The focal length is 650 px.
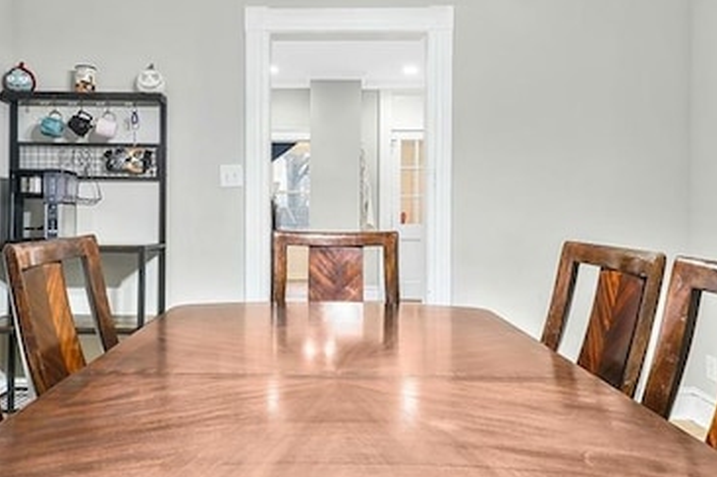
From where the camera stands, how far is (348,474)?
728mm

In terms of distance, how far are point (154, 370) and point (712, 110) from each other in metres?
3.03

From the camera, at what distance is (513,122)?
3370mm

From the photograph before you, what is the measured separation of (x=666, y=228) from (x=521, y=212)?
29.1 inches

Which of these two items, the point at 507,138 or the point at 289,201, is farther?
the point at 289,201

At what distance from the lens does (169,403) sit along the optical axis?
97cm

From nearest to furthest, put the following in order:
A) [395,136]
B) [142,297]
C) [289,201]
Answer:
[142,297] < [395,136] < [289,201]

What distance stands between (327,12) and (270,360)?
2.44 meters

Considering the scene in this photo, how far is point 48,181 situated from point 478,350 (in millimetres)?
2310

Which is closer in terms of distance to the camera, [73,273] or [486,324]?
[486,324]

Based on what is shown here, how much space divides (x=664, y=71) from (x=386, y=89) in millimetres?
4004

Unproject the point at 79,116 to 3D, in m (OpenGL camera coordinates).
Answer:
(-1.40, 0.61, -3.13)

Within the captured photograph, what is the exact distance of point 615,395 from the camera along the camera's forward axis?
42.4 inches

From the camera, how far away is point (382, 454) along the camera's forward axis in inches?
31.4

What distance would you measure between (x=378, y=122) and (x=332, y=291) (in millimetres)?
5109

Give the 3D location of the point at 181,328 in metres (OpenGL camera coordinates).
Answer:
(-0.44, -0.22, -1.57)

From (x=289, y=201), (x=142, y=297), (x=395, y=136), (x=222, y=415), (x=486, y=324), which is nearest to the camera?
(x=222, y=415)

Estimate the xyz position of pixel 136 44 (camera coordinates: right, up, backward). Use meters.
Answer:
(-1.15, 1.00, -3.24)

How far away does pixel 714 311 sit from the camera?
3241 millimetres

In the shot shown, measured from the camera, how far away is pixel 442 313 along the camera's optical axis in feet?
6.07

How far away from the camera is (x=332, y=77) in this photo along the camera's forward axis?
6.78 m

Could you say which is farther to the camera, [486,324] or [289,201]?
[289,201]

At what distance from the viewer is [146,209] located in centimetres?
329
